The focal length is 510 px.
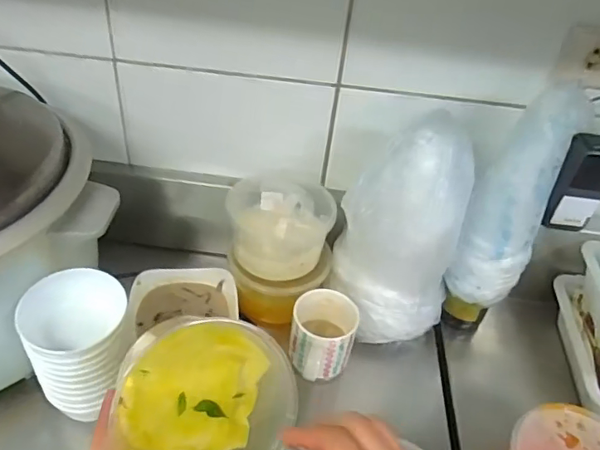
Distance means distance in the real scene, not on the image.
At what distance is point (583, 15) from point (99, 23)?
0.586m

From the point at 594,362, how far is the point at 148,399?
0.561 meters

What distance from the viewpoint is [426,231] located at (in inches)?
23.59

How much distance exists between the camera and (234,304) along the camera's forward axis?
0.706m

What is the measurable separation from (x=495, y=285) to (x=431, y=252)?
0.407 feet

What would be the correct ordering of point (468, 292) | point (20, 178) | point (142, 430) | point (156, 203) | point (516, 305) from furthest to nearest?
point (156, 203) > point (516, 305) > point (468, 292) > point (20, 178) > point (142, 430)

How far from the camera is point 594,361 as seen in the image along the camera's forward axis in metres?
0.673

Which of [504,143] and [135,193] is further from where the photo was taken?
[135,193]

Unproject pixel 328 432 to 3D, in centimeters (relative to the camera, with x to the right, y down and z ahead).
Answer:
(1.9, 14.1, 34.7)

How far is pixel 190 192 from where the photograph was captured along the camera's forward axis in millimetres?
1015

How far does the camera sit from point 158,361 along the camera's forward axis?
446mm

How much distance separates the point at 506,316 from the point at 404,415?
281 mm

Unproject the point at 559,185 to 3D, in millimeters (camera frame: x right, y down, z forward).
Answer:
(341, -52, 685)

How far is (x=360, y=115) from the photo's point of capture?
2.176ft

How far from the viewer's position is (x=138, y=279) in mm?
710

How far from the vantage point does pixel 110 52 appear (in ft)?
2.141

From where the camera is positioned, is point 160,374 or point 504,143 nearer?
point 160,374

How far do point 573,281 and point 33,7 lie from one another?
32.83 inches

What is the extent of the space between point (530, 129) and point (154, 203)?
68.6cm

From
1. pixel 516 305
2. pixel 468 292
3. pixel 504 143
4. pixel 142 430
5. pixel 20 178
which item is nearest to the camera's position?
pixel 142 430

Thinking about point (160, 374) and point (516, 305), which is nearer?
point (160, 374)

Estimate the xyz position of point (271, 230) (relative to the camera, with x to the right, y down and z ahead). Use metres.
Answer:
(-0.039, 0.007, 0.686)

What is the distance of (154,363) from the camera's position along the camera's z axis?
44.5 centimetres
